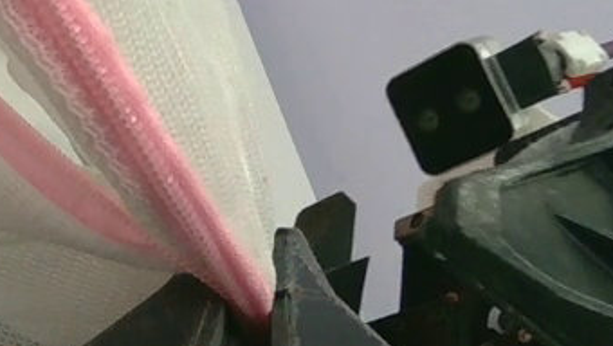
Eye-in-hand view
In this picture, how far from the camera is the surface at <238, 345>?
0.101 m
The surface at <278, 181> to the surface at <520, 294>, how far?
0.578 m
How far does the camera sit from the surface at <137, 58>?
0.093 m
I need to know which of the surface at <520, 294> and the surface at <184, 56> is farther from the camera.
the surface at <520, 294>
Along the viewing direction, how far away is the surface at <278, 181>?
0.719 m
Could you figure out which of the surface at <119, 247> and the surface at <558, 60> is farther away?
the surface at <558, 60>
